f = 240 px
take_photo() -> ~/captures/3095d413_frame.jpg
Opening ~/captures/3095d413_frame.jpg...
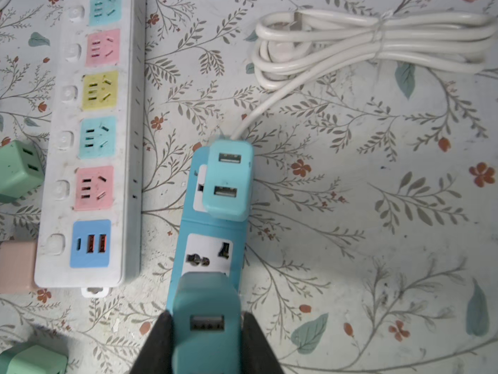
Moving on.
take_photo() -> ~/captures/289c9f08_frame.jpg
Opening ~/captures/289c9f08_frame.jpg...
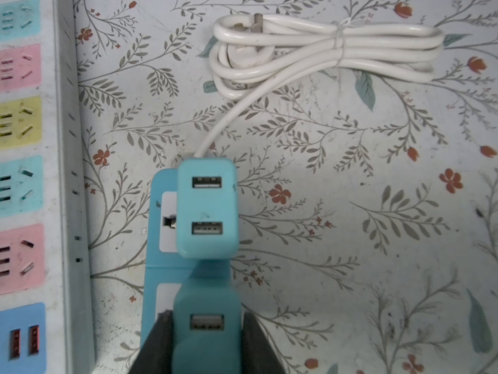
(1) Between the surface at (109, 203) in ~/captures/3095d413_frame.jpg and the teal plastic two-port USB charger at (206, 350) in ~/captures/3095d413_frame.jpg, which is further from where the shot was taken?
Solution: The surface at (109, 203) in ~/captures/3095d413_frame.jpg.
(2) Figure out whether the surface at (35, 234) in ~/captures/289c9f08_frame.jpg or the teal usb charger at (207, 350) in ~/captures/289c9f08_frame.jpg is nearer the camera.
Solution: The teal usb charger at (207, 350) in ~/captures/289c9f08_frame.jpg.
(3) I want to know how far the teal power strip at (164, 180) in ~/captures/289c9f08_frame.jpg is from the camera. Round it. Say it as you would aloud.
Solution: Fourteen centimetres.
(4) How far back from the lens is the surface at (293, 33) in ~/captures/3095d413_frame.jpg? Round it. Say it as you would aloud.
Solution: Nineteen centimetres.
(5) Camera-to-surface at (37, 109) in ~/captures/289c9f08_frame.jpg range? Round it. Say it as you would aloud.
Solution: Fourteen centimetres.
